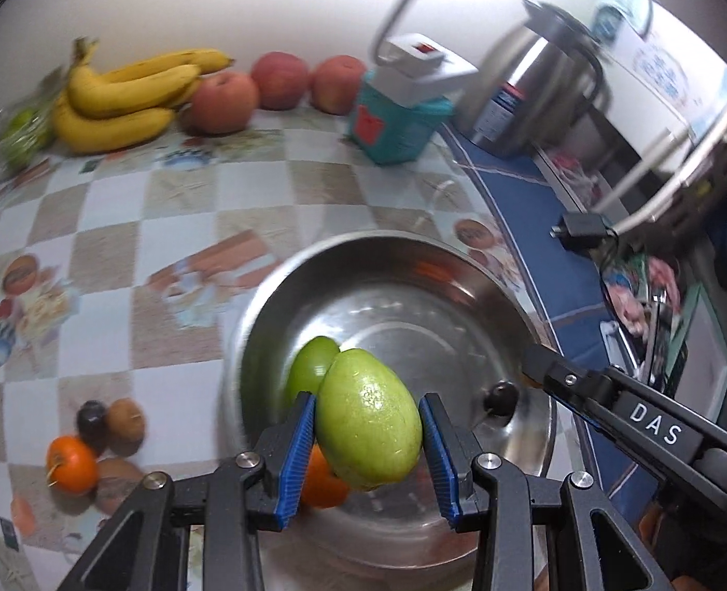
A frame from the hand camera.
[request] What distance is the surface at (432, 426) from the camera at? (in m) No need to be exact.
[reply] It's 0.10 meters away.
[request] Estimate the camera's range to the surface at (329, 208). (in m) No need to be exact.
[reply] It's roughly 0.27 meters from the lens.
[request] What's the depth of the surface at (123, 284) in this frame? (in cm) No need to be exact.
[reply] About 19 centimeters.
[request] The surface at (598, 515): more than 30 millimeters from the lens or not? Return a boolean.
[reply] true
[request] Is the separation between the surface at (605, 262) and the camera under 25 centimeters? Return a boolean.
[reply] false
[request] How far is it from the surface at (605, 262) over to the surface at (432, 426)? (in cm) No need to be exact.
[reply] Close to 49 centimeters.
